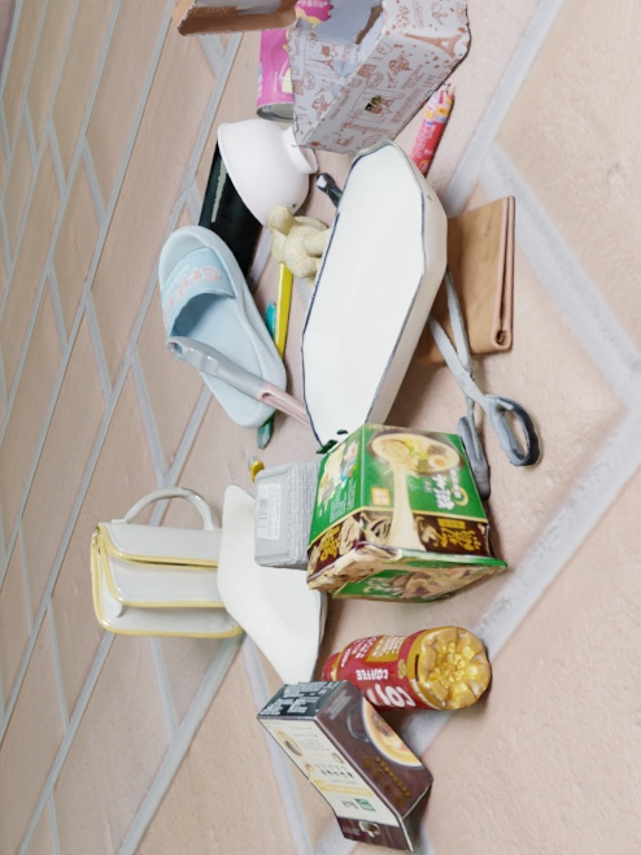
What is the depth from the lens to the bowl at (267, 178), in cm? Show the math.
Edge pixels: (253, 117), (293, 213)
Physical size across the line of sight ~ 10.1 cm
Size in the image = sqrt((293 - 253)**2 + (213 - 117)**2) = 104 px
Focal length ~ 1190 px
Distance = focal length * physical size / size in the image = 1190 * 10.1 / 104 = 115.6 cm
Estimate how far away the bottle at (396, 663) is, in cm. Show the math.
Edge pixels: (322, 667), (491, 667)
Physical size across the line of sight ~ 12.7 cm
Size in the image = 491 - 322 = 169 px
Distance = focal length * physical size / size in the image = 1190 * 12.7 / 169 = 89.4 cm
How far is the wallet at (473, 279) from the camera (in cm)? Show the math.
Edge pixels: (478, 206), (475, 356)
Physical size across the line of sight ~ 11.2 cm
Size in the image = sqrt((478 - 475)**2 + (356 - 206)**2) = 150 px
Distance = focal length * physical size / size in the image = 1190 * 11.2 / 150 = 88.9 cm
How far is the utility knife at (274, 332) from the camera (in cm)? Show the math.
Edge pixels: (274, 302), (267, 447)
Physical size across the line of sight ~ 15.0 cm
Size in the image = sqrt((274 - 267)**2 + (447 - 302)**2) = 145 px
Distance = focal length * physical size / size in the image = 1190 * 15.0 / 145 = 123.1 cm
